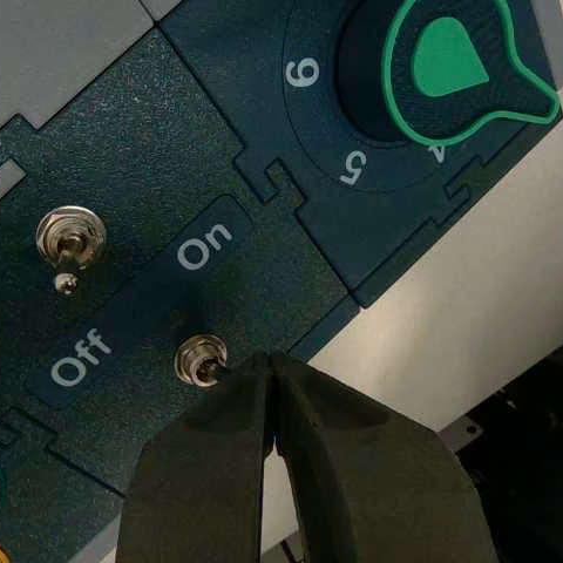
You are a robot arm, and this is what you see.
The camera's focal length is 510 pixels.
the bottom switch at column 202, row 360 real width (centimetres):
1.6
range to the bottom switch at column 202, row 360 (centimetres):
15.4
